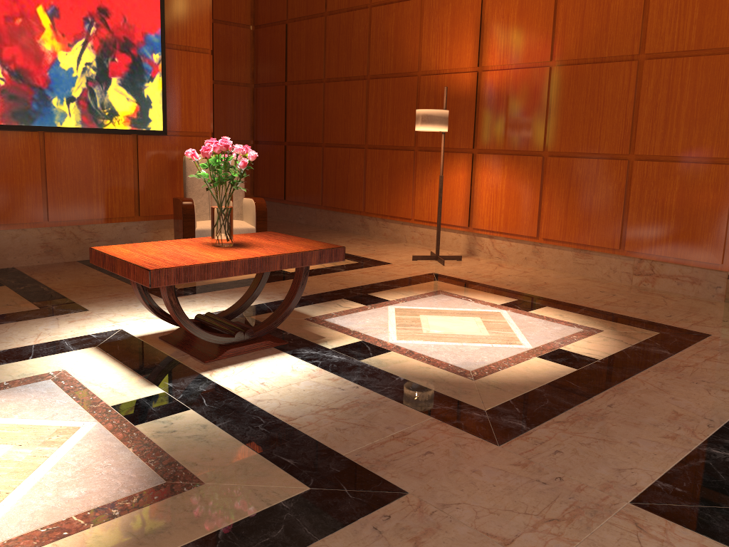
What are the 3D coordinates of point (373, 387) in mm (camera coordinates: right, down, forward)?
(41, 649, 2935)

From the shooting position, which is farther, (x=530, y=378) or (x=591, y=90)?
(x=591, y=90)

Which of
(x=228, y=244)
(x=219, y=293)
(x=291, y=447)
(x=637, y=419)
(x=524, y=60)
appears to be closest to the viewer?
(x=291, y=447)

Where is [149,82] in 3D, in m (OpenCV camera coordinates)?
(-1.95, -1.51, 5.74)

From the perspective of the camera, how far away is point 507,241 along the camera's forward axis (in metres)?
6.23

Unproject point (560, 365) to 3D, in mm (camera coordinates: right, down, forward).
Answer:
(1034, 615, 3324)

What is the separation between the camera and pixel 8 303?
418cm

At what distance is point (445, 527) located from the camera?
188cm

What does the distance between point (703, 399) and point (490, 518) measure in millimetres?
1541

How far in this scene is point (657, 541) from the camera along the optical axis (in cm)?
185

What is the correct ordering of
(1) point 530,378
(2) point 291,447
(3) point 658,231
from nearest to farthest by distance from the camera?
(2) point 291,447 < (1) point 530,378 < (3) point 658,231

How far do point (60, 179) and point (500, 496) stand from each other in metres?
4.73

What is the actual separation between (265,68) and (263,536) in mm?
7847

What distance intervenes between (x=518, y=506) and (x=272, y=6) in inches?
313

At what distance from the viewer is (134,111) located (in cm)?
569

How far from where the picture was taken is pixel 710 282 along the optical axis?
16.1ft

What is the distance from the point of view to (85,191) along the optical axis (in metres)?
5.55

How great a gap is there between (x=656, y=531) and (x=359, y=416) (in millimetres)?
1165

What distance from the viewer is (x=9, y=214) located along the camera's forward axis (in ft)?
16.9

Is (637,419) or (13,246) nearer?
(637,419)

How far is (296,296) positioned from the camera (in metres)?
3.58

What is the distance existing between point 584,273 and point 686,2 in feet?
7.60

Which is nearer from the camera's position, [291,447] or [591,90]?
[291,447]
